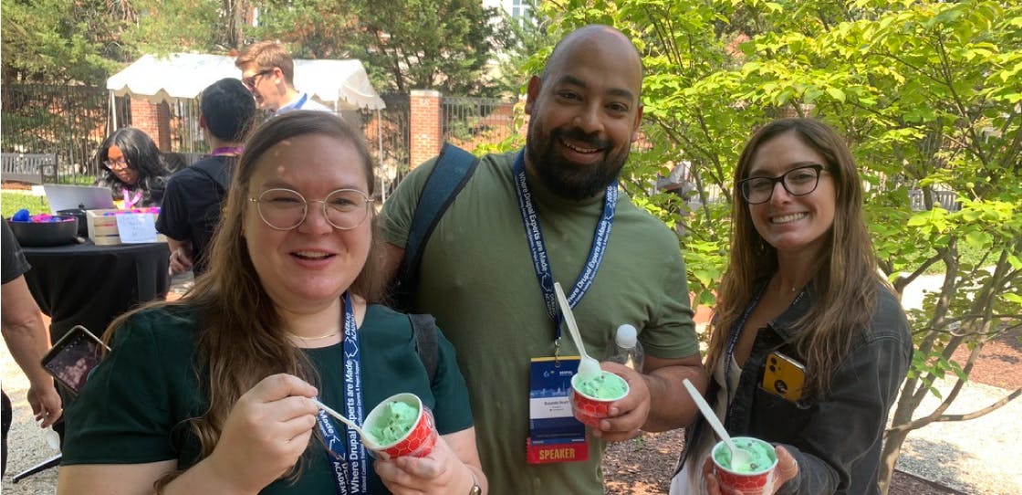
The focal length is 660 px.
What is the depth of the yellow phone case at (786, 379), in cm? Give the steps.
Opposite edges: (764, 368), (804, 386)
Actual size ≈ 13.3 cm
Size in the image = √((804 − 764)² + (386 − 368)²) = 44 px
Depth = focal length × actual size ÷ size in the image = 660 × 13.3 ÷ 44 = 199.5 cm
